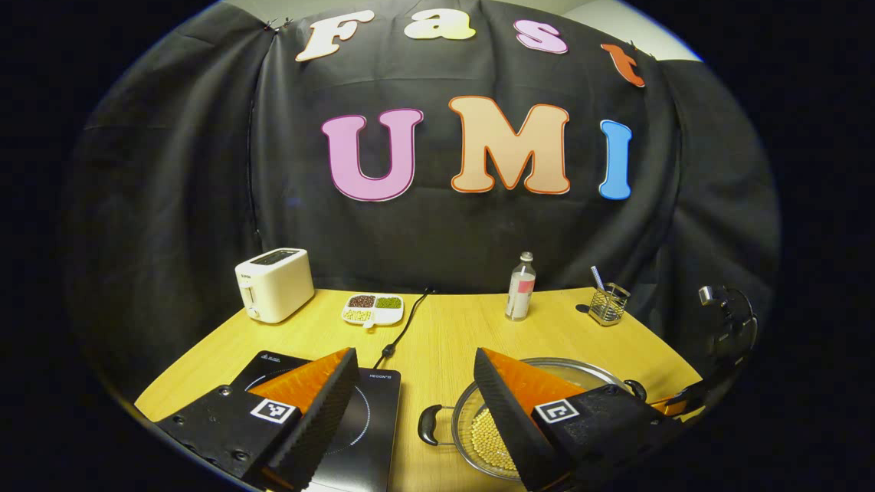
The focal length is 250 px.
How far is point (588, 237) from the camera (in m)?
0.632
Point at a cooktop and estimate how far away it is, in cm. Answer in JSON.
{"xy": [363, 424], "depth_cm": 22.5}
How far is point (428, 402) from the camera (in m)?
0.314
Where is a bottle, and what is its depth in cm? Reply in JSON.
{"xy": [521, 287], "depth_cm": 52.7}
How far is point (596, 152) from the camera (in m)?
0.545
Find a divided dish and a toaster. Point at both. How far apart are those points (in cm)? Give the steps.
Divided dish: at (373, 309), depth ≈ 58.3 cm
Toaster: at (273, 284), depth ≈ 51.0 cm
Gap across the image ≈ 24.6 cm
Depth gap = 58.3 - 51.0 = 7.3 cm
Distance = √(gap across the image² + depth gap²) = √(24.6² + 7.3²) = 25.7 cm
